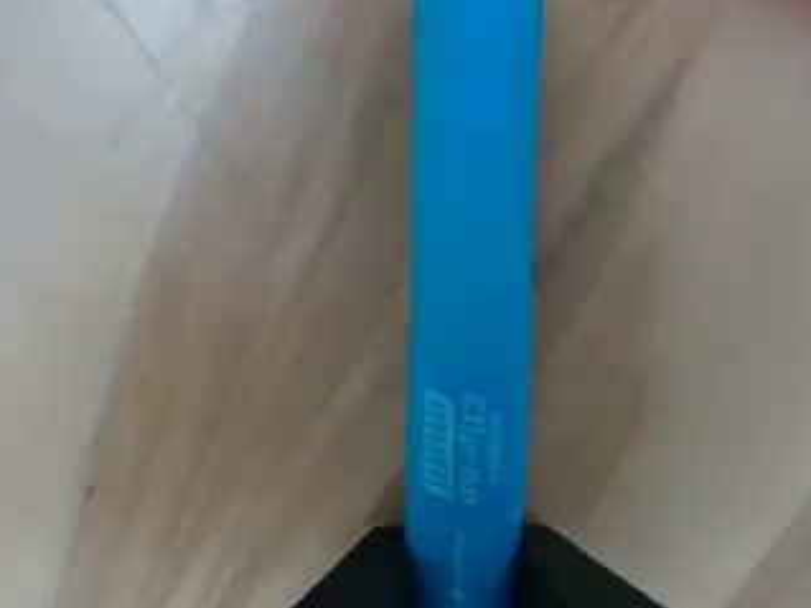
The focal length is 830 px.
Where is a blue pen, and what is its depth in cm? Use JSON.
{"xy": [476, 11], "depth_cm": 7.8}
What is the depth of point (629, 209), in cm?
9.3
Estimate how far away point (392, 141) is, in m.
0.093
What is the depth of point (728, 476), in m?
0.101
